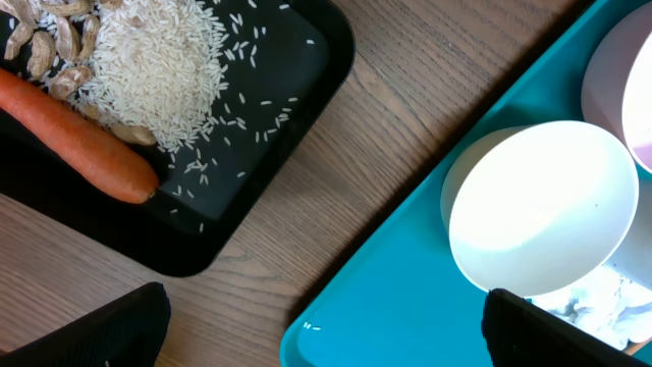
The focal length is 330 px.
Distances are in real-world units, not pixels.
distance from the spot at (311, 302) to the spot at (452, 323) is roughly 13.1cm
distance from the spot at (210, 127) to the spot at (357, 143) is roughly 9.9cm
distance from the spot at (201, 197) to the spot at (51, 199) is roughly 8.6cm
